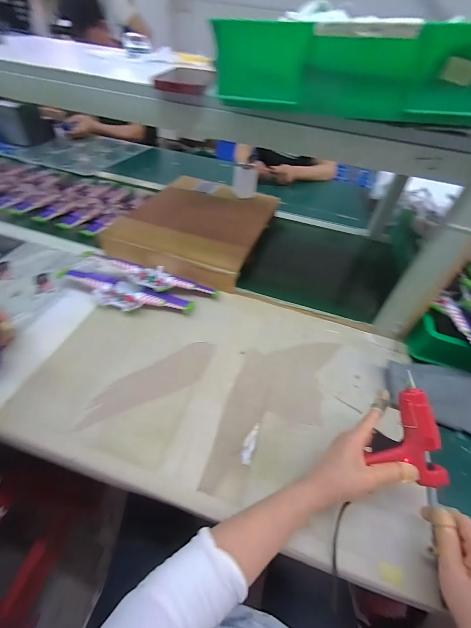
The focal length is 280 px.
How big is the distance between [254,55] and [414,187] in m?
0.842

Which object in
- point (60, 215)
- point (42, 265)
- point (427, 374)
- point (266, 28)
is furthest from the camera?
point (60, 215)

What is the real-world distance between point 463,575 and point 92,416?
0.491m

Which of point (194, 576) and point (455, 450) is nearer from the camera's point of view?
point (194, 576)

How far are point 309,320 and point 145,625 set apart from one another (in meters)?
0.501

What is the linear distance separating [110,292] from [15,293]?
20.6cm

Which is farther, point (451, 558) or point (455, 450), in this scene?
point (455, 450)

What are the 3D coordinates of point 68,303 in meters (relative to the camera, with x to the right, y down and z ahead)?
(-0.350, -0.022, 0.576)

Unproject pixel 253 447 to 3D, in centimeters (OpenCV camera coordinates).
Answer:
(2.8, 20.3, 41.9)

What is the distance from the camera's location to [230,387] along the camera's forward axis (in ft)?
1.576

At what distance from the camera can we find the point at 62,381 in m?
0.448

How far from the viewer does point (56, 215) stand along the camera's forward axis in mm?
787

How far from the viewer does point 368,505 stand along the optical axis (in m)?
0.375

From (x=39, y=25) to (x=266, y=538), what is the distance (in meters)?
2.606

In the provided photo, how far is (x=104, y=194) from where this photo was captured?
2.937 ft

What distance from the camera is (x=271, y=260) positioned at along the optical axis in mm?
1425

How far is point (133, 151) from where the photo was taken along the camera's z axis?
122.2cm

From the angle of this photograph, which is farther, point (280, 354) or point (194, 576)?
point (280, 354)

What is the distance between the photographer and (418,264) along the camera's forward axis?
1.548 ft

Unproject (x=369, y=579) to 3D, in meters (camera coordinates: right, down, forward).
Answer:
(0.160, 0.317, 0.329)

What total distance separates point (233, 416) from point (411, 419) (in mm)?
248

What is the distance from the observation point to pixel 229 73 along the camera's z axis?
346 millimetres

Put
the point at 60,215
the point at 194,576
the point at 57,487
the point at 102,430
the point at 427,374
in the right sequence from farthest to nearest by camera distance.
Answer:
1. the point at 57,487
2. the point at 60,215
3. the point at 427,374
4. the point at 102,430
5. the point at 194,576
